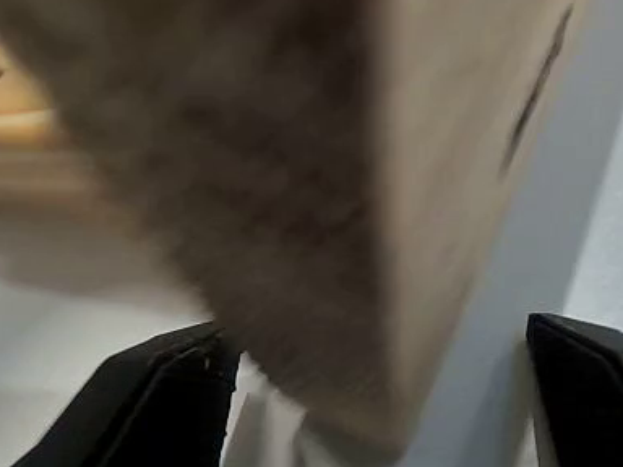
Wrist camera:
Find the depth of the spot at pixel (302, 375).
About 8.5 cm
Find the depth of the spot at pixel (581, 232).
About 10.6 cm
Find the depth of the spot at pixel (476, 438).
About 8.4 cm
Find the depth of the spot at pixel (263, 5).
About 4.3 cm
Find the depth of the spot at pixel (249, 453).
About 9.4 cm
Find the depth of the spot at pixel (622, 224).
About 10.4 cm
